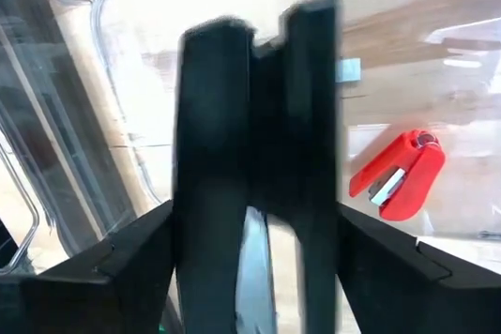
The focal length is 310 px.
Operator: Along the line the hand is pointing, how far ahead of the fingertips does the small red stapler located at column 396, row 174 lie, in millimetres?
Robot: Something like 25 millimeters.
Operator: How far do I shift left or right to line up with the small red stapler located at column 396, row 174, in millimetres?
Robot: Around 64 millimeters to the right.
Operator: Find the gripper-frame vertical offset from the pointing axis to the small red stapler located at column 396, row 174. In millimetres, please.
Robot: 8 millimeters up in the wrist view.
